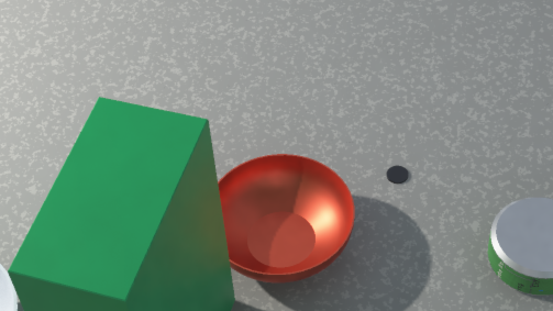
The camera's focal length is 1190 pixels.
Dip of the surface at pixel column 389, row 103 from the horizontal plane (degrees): 0°
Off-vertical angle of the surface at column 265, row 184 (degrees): 46°
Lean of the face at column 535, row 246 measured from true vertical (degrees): 90°
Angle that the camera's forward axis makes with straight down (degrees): 39°
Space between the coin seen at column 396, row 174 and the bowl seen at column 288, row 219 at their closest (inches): 2.4 inches
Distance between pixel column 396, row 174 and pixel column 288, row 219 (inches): 4.4 inches
